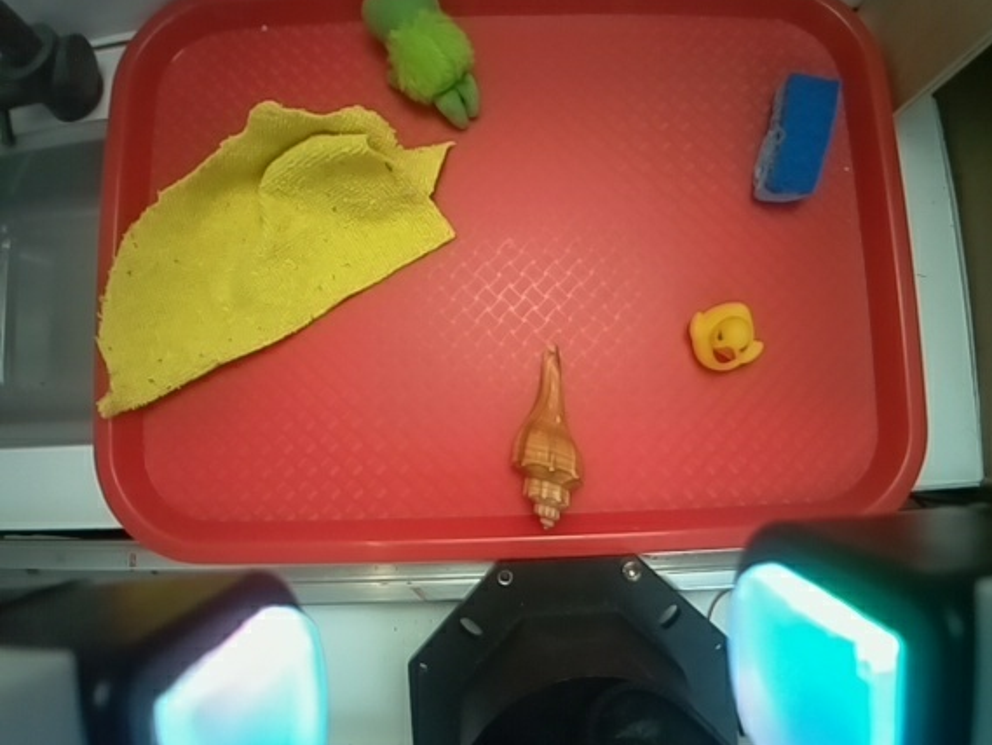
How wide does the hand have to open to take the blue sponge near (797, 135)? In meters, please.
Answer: 0.033 meters
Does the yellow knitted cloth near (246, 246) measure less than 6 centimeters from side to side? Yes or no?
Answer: no
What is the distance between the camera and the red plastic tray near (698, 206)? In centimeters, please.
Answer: 31.4 centimeters
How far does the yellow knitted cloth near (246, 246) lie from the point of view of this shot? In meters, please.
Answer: 0.302 meters
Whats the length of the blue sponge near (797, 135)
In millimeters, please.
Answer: 69 millimeters
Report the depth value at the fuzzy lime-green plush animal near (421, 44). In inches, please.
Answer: 11.4 inches
